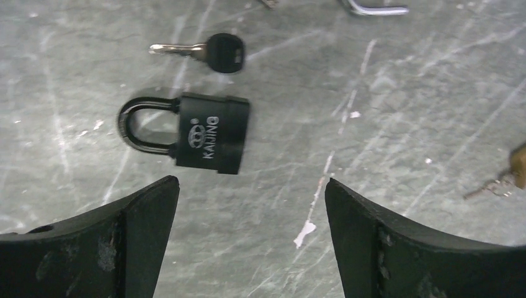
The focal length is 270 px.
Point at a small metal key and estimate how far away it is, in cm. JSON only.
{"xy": [221, 52], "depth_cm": 18.6}
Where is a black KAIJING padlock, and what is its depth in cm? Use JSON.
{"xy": [209, 146], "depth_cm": 18.8}
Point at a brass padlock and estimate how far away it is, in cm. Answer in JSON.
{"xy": [517, 161], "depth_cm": 30.6}
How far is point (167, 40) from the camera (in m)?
0.180
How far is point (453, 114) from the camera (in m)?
0.266
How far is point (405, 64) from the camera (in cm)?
23.1
